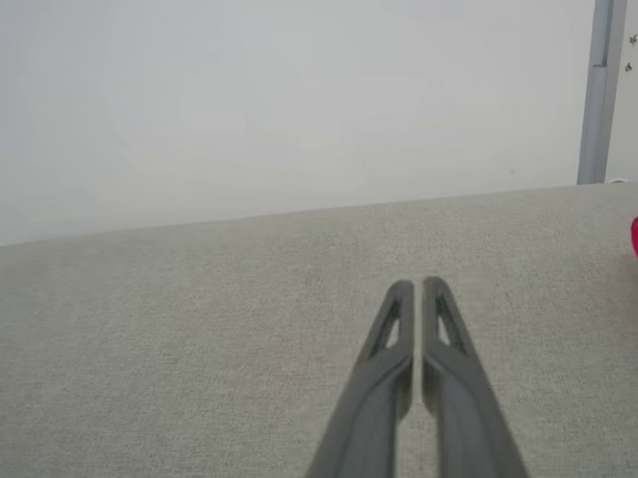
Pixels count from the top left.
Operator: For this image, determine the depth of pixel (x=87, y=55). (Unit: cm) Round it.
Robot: about 59 cm
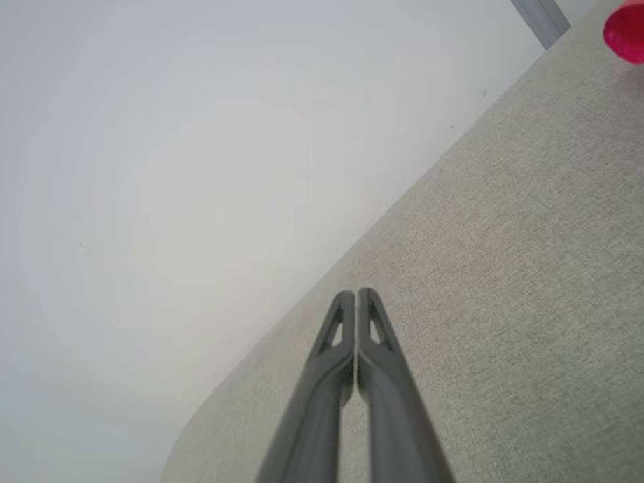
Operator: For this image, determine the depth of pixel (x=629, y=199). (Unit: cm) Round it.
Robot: about 17 cm
